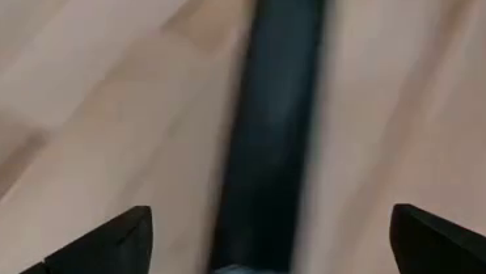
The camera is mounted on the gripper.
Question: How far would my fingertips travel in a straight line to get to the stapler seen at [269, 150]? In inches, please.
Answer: 1.2 in.

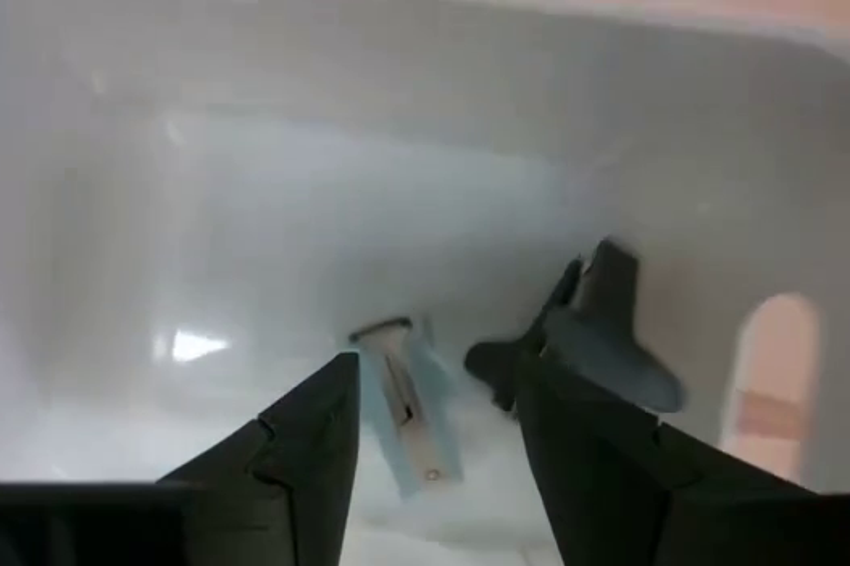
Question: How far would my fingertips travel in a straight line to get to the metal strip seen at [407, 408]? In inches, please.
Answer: 2.5 in.

